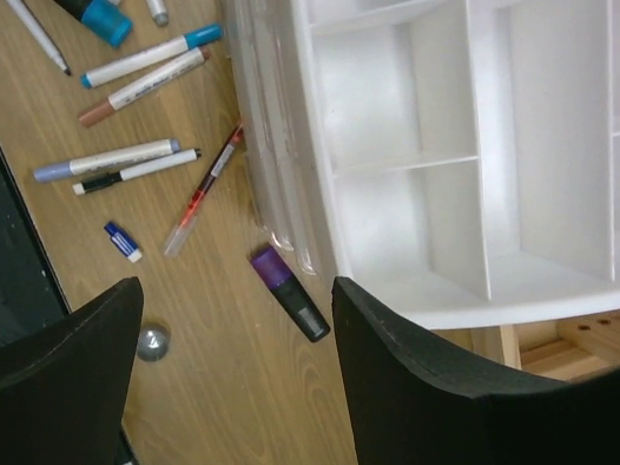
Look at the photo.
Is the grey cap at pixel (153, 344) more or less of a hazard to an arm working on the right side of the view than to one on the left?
less
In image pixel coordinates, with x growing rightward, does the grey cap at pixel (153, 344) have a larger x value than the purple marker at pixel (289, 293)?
no
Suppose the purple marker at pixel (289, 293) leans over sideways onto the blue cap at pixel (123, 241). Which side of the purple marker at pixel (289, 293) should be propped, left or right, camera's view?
left
